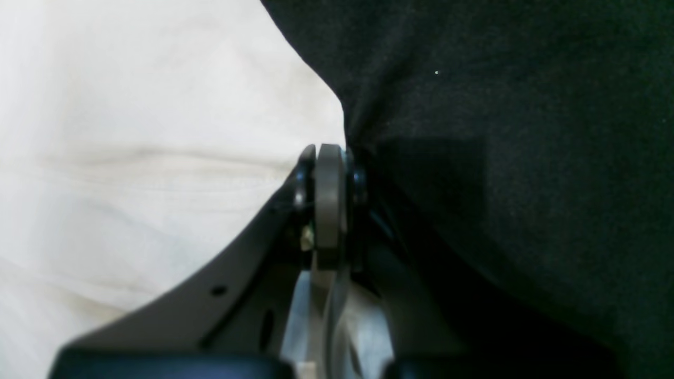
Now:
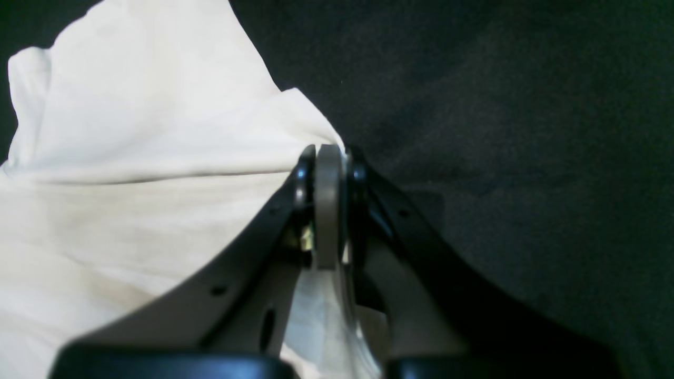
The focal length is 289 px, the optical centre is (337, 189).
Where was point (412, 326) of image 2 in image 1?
on the gripper
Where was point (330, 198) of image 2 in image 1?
moved
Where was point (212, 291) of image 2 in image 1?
on the gripper
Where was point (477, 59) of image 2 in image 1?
out of view
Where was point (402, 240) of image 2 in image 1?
on the gripper
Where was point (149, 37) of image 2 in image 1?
out of view
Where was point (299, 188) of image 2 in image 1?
on the gripper
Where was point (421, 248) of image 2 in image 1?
on the gripper
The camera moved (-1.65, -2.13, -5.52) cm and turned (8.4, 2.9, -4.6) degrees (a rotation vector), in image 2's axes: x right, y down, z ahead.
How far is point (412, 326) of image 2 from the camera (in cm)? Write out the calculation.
Match in image 1: it moves with the camera, so can't triangulate
Depth by eye ≈ 6.6 cm
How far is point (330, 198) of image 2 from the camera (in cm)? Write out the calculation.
Match in image 1: it moved, so can't triangulate
Depth by eye ≈ 8.8 cm
